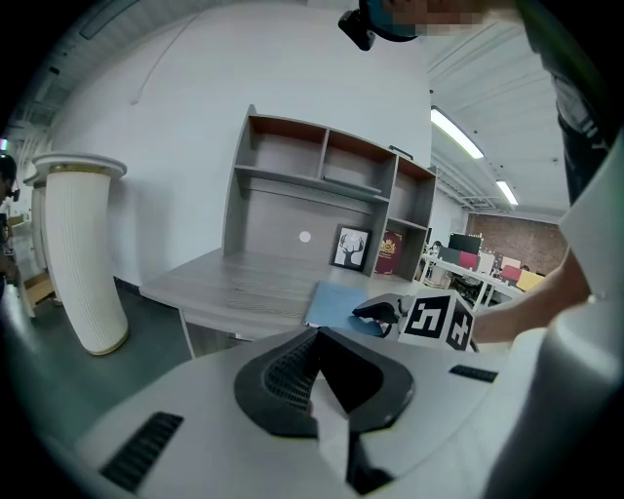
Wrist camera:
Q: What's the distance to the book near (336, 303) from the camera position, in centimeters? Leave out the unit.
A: 33.7
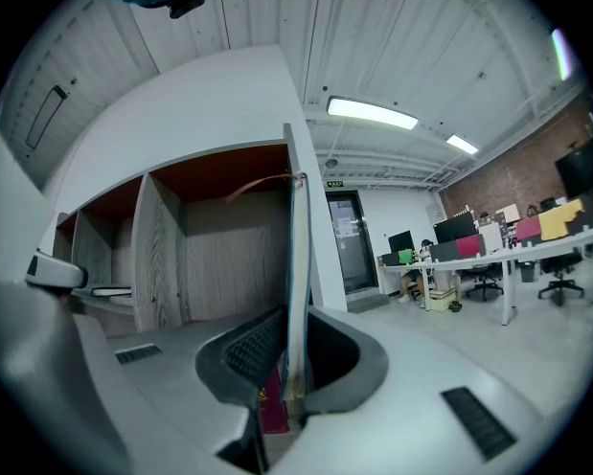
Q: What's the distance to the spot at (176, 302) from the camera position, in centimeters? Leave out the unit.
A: 21.0
